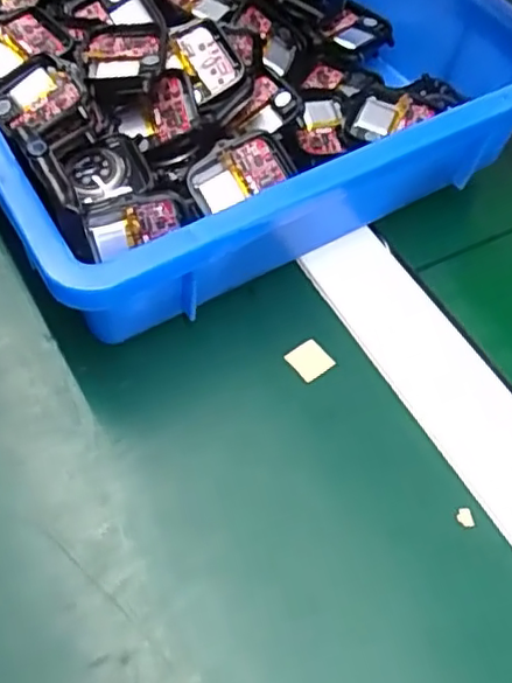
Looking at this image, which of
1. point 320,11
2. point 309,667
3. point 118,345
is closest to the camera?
point 309,667

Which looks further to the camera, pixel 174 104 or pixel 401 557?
pixel 174 104

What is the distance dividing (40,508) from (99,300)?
0.264ft

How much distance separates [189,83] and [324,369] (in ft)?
0.452

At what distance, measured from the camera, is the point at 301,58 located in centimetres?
38.3

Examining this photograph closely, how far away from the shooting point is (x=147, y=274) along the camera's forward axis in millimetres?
237

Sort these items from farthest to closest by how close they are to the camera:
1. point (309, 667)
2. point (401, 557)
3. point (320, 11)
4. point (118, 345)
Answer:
point (320, 11) > point (118, 345) > point (401, 557) > point (309, 667)

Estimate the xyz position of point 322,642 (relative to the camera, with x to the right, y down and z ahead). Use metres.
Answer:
(0.021, 0.098, 0.230)

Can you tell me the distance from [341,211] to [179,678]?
0.617 feet

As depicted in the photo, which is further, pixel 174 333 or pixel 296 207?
pixel 174 333

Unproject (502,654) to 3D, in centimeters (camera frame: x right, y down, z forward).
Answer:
(8.2, 10.4, 23.9)

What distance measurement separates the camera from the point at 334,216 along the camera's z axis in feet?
0.976

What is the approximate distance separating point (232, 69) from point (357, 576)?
0.740 ft

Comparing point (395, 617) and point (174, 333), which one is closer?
point (395, 617)

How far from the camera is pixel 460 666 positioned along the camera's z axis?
234mm

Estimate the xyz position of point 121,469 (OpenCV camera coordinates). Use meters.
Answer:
(-0.051, 0.048, 0.261)

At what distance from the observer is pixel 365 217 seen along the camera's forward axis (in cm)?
32.2

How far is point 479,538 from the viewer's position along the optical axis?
0.260 m

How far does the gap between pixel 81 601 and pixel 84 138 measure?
17.7cm

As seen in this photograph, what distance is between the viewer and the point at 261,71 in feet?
1.107

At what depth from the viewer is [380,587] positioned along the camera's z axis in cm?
24.3

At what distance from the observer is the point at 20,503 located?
24.9 centimetres

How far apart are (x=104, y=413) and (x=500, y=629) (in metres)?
0.162
